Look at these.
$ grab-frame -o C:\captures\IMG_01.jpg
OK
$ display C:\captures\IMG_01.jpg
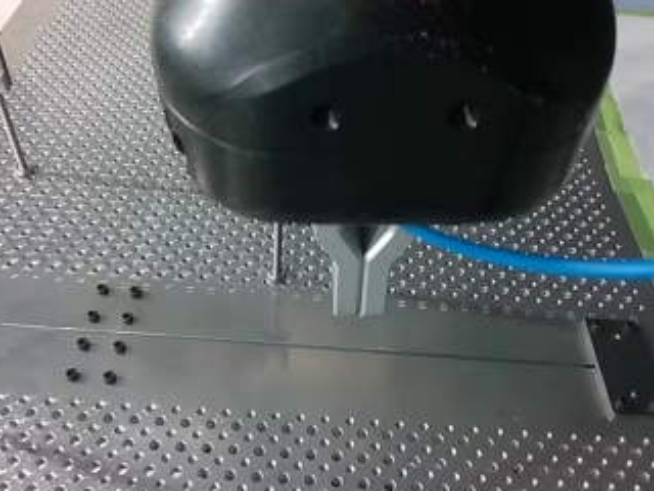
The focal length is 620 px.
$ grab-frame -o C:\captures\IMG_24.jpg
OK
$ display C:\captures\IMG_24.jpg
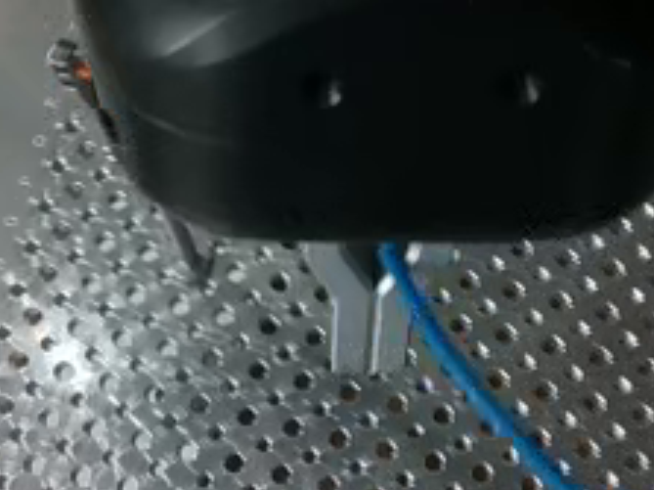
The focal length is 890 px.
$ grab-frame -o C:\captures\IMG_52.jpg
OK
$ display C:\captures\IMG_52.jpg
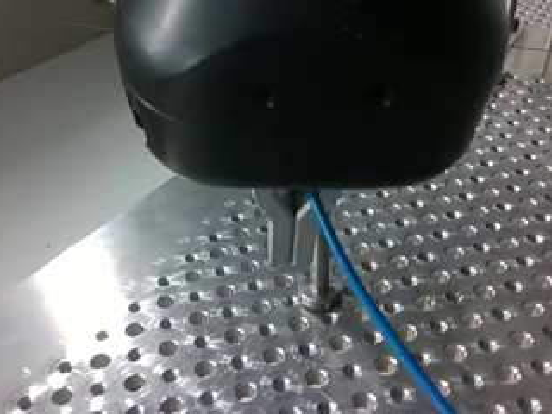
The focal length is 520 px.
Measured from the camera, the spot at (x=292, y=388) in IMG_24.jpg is 37.2 centimeters away.
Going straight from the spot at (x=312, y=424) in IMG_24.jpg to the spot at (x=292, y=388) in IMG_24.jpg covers 1.7 centimeters.
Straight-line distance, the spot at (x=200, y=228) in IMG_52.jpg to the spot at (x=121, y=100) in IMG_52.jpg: 199.8 centimeters.
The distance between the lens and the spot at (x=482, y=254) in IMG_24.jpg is 39.3 centimeters.
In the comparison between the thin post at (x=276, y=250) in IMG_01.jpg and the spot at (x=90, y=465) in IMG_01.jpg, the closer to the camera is the spot at (x=90, y=465) in IMG_01.jpg.
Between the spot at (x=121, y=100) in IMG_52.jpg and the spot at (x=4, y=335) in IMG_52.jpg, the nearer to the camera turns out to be the spot at (x=4, y=335) in IMG_52.jpg.
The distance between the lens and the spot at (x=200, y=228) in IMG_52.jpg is 28.5 centimeters.
